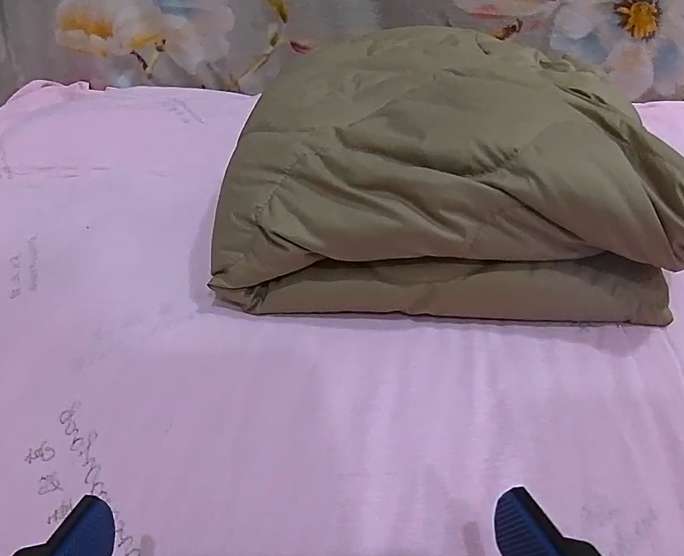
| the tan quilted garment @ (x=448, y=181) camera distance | 193 mm |
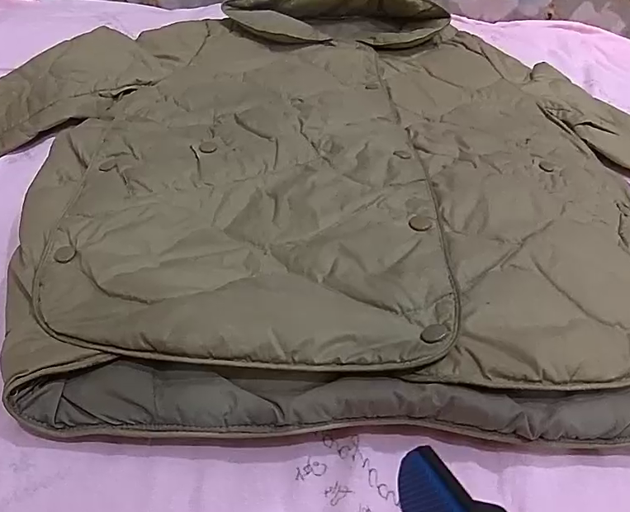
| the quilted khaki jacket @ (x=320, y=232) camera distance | 301 mm |
